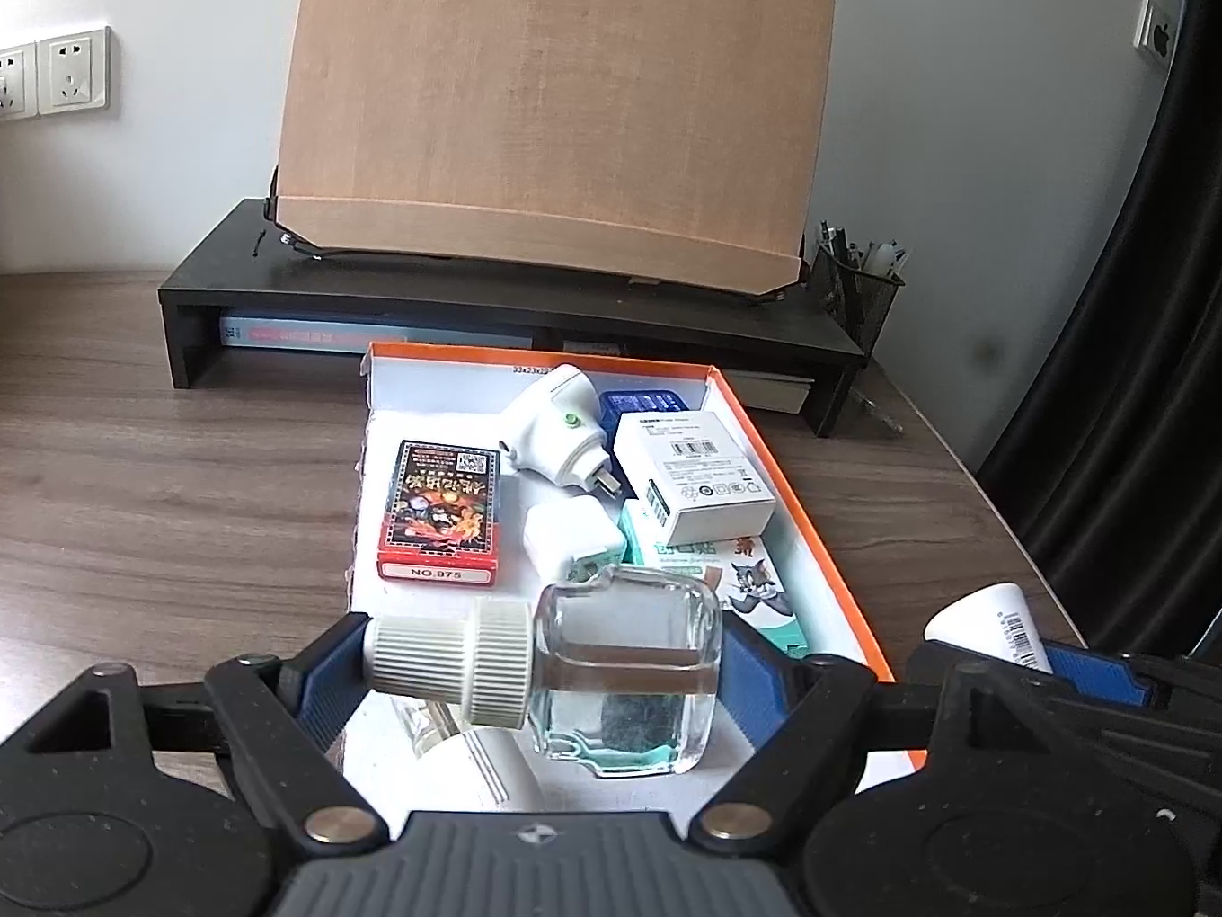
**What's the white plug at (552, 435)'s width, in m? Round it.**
0.05 metres

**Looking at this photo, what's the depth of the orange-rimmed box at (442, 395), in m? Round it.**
0.42 metres

